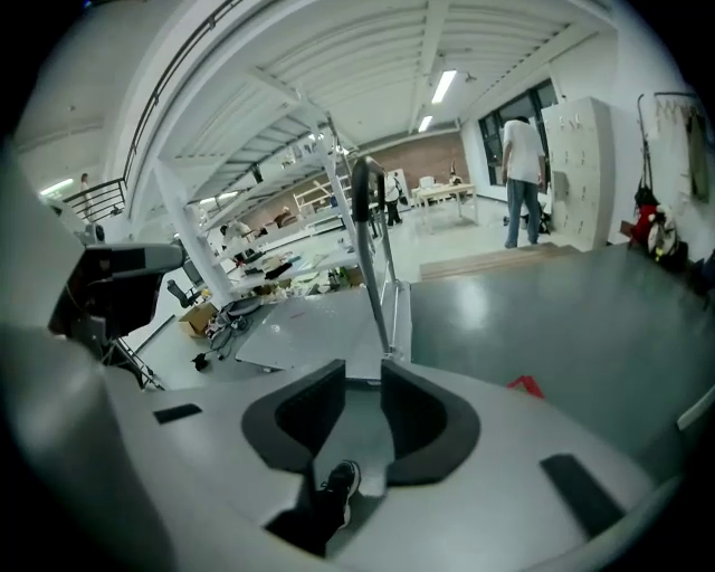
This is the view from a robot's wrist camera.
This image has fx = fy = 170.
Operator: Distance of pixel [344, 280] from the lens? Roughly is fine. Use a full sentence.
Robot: Pixel [344, 280] is at a depth of 6 feet.
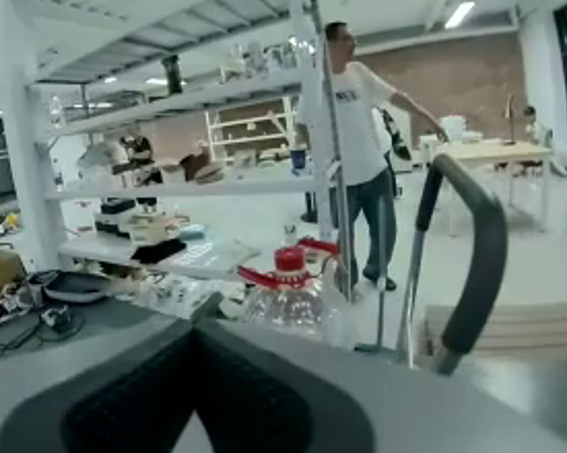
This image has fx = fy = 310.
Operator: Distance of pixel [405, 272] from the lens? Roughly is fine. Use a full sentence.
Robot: Pixel [405, 272] is at a depth of 8 feet.
